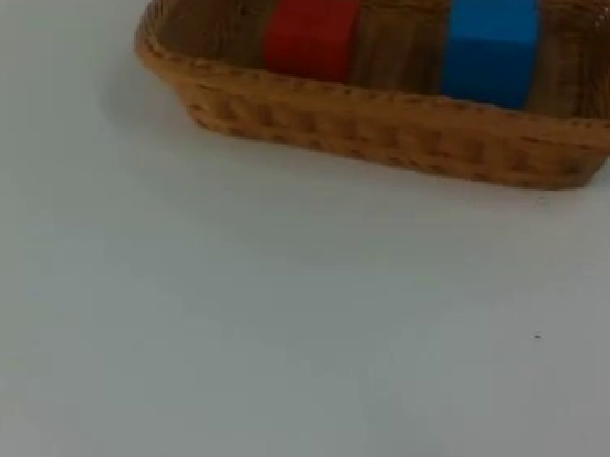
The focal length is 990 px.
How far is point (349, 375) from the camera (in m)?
0.491
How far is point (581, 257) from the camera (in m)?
0.537
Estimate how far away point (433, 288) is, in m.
0.527
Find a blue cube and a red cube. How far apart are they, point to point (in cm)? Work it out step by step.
Blue cube: at (496, 23), depth ≈ 57.4 cm
Red cube: at (312, 29), depth ≈ 57.9 cm
Gap in the image plane ≈ 10.5 cm
Depth gap = 57.9 - 57.4 = 0.5 cm
Total distance = sqrt(gap in the image plane^2 + depth gap^2) = sqrt(10.5^2 + 0.5^2) = 10.5 cm
